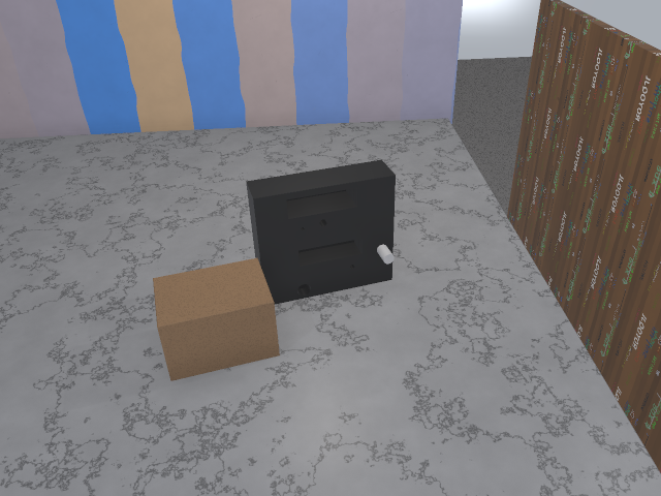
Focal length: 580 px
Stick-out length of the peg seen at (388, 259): 0.026 m
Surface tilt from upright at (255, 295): 90°
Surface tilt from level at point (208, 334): 90°
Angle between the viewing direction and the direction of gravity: 57°
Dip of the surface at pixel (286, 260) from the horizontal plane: 90°
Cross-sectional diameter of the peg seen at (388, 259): 0.016 m
